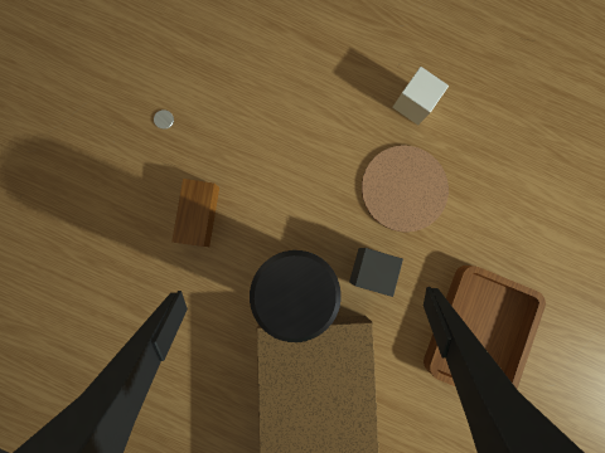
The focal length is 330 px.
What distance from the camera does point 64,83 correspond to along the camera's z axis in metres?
0.371

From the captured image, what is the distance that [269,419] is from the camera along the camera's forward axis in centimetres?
31.1

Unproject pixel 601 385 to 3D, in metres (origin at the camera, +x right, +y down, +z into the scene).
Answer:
(0.329, 0.174, 0.351)

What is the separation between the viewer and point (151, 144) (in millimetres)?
367

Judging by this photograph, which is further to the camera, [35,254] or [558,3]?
[558,3]

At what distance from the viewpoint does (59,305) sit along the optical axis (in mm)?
353

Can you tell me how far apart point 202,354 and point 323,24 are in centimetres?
38.8

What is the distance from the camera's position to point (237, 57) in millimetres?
375

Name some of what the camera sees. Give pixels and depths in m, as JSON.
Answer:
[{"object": "coin", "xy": [163, 120], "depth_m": 0.366}, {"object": "tray", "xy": [492, 320], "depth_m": 0.352}, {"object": "coaster", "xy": [405, 189], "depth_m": 0.361}, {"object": "cube", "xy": [376, 271], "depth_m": 0.320}, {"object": "block", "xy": [195, 213], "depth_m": 0.339}, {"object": "can", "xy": [295, 296], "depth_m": 0.235}]

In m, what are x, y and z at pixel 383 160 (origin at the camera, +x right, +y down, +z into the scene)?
(0.091, -0.074, 0.363)

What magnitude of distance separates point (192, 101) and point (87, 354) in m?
0.288

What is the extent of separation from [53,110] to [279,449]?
0.420m

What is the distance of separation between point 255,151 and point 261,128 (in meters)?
0.027

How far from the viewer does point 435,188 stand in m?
0.362

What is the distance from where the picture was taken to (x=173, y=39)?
375 mm

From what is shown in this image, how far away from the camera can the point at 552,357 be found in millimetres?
353

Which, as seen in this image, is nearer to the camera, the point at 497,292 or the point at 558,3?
the point at 497,292
